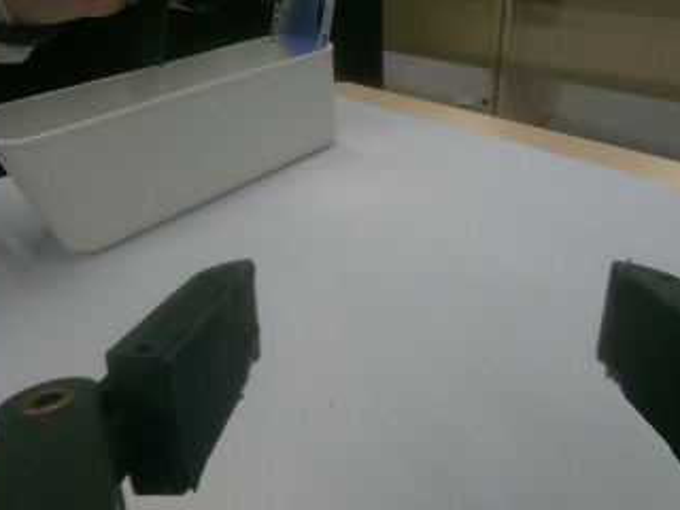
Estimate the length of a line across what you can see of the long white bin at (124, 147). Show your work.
Real size ≈ 26.2 cm
Opposite edges: (18, 185), (335, 104)
Apparent size = √((335 - 18)² + (185 - 104)²) = 327 px
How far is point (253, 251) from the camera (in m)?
0.340
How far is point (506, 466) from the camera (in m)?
0.203
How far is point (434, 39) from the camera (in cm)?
183.0
